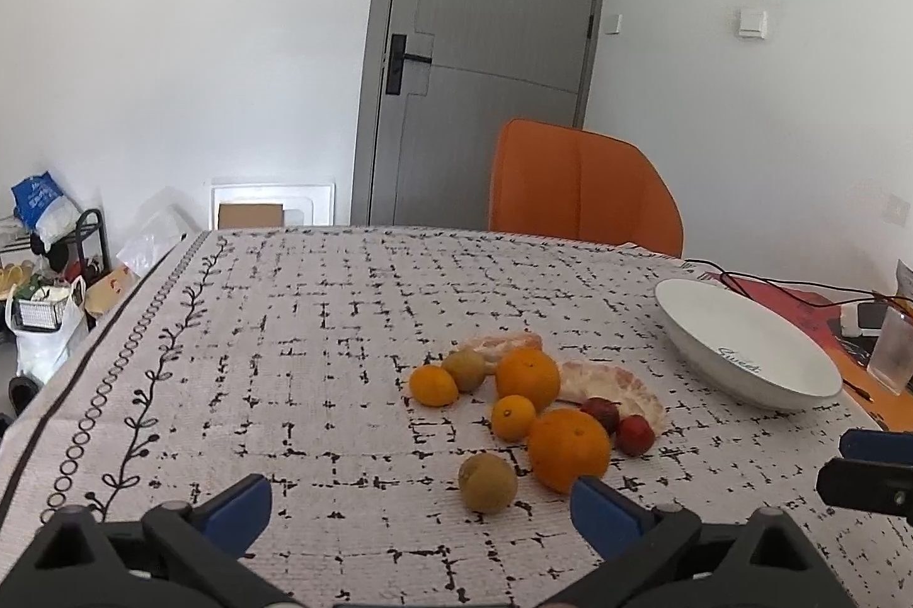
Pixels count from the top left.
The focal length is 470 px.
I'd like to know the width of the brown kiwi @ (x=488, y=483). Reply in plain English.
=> The brown kiwi @ (x=488, y=483) has a width of 2.7 centimetres.
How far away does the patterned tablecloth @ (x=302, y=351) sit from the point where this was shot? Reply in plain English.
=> From the viewpoint of this photo, the patterned tablecloth @ (x=302, y=351) is 29.4 centimetres away.
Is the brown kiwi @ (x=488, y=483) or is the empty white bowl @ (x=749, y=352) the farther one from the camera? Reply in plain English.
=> Of the brown kiwi @ (x=488, y=483) and the empty white bowl @ (x=749, y=352), the one with the larger depth is the empty white bowl.
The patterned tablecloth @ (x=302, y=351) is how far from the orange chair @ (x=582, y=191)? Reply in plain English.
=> distance from the orange chair @ (x=582, y=191) to the patterned tablecloth @ (x=302, y=351) is roughly 77.3 centimetres
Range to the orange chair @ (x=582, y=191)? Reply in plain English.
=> The orange chair @ (x=582, y=191) lies at roughly 85.9 centimetres from the camera.
